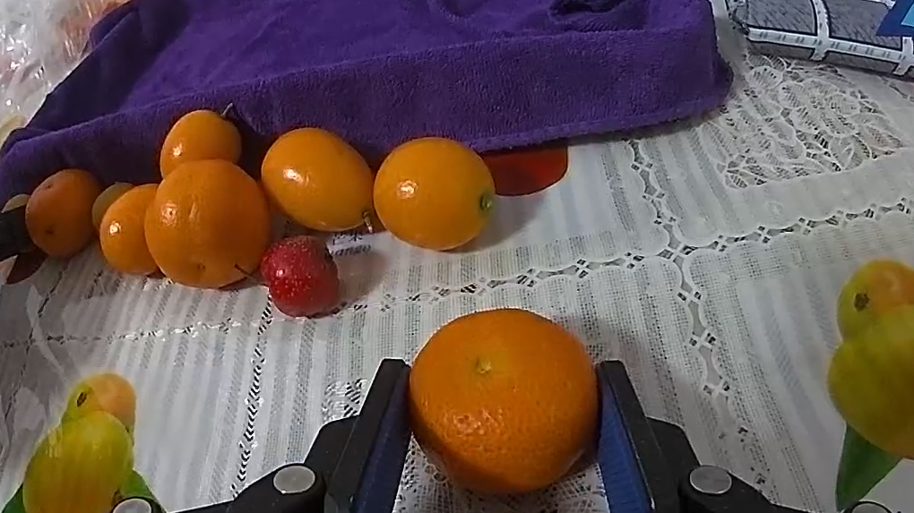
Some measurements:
**Does reaching the orange at x=503, y=403 with the camera take a longer move than reaching the small red fruit at x=299, y=269?**
No.

**Suppose the robot spins its wrist half a turn around the camera's viewing axis. Would the small red fruit at x=299, y=269 then appear right or left of the orange at x=503, y=403?**
Right.

**If the image's left-right axis were kept as is, which side of the orange at x=503, y=403 would the small red fruit at x=299, y=269 be on: right or left?**
Left.

